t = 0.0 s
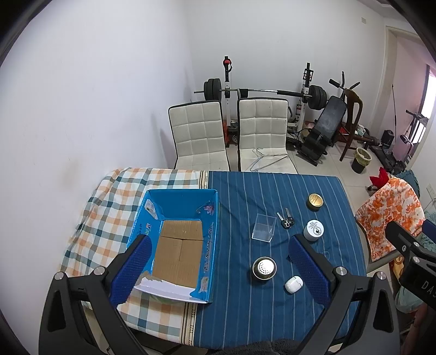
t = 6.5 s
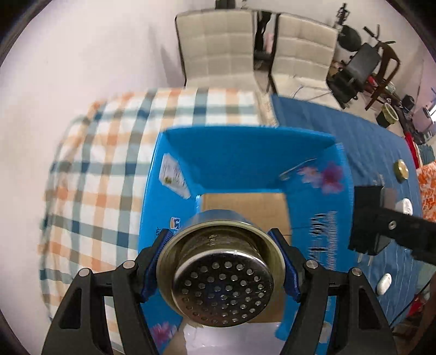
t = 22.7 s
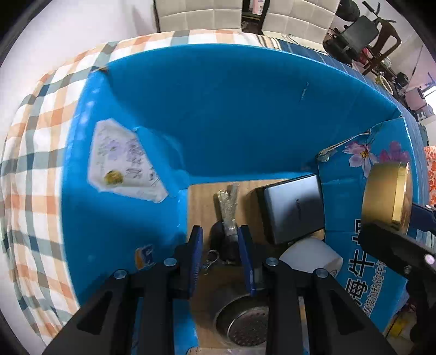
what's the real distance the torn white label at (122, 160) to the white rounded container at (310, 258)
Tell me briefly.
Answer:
Around 0.156 m, point to point.
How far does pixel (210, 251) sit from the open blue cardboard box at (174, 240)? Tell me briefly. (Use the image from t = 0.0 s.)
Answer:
Straight line: 0.160 m.
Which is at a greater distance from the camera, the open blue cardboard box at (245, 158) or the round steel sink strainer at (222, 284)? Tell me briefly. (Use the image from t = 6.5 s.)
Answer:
The open blue cardboard box sits farther back.
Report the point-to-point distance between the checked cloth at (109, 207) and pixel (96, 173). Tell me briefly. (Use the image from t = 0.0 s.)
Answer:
Somewhere around 0.190 m.
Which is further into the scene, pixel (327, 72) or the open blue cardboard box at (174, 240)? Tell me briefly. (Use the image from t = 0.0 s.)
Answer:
Looks like pixel (327, 72).
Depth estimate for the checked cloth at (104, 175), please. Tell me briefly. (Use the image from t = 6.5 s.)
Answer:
Estimated at 0.311 m.
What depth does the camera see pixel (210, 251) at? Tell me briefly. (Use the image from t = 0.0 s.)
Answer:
0.433 m from the camera.
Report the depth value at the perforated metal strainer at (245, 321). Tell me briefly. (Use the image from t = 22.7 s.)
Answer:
Around 0.102 m.
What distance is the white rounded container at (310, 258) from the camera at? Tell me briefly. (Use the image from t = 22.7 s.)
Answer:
It's 0.115 m away.
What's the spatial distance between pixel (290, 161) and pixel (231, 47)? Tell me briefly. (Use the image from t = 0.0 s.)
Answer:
Roughly 1.661 m in a straight line.
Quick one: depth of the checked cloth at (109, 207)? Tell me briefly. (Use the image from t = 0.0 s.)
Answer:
0.628 m.
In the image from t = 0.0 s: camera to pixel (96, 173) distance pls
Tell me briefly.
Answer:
The camera is 0.647 m from pixel (96, 173).
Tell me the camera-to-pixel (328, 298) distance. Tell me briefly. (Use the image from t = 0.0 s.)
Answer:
I'd estimate 0.055 m.
